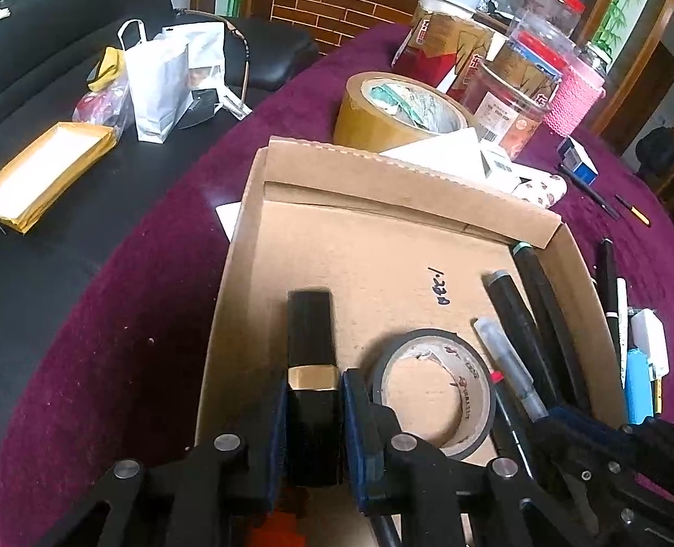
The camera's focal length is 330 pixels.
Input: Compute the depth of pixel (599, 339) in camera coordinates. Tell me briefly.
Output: Roughly 15.4 centimeters from the viewpoint.
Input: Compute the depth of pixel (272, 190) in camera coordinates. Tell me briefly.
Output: Roughly 17.4 centimeters from the viewpoint.
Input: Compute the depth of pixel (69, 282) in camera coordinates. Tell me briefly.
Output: Roughly 43.7 centimeters from the viewpoint.
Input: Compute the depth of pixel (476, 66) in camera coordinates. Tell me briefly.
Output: Roughly 27.2 centimeters from the viewpoint.
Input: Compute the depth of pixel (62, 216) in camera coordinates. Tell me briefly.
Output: Roughly 48.6 centimeters from the viewpoint.
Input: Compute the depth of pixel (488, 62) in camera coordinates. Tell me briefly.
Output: Roughly 24.7 centimeters from the viewpoint.
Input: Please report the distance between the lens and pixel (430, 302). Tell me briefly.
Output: Estimated at 16.9 centimeters.
